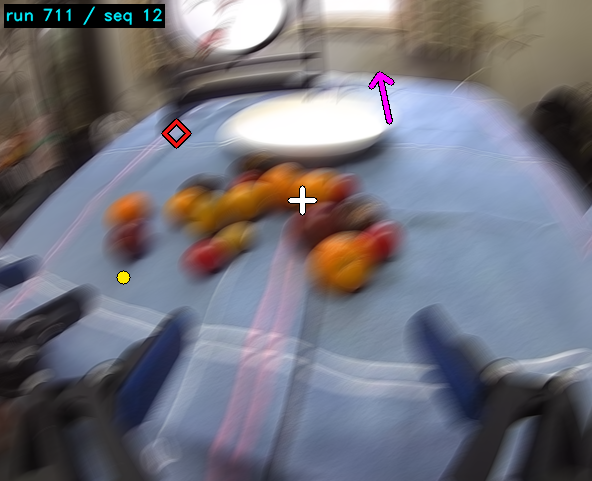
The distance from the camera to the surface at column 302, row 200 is 245 mm.
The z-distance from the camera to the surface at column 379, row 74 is 1038 mm.
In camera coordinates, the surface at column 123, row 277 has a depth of 234 mm.
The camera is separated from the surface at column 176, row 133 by 498 mm.
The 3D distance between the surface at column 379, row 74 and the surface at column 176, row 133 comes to 974 mm.
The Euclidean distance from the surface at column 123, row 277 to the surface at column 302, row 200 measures 190 mm.
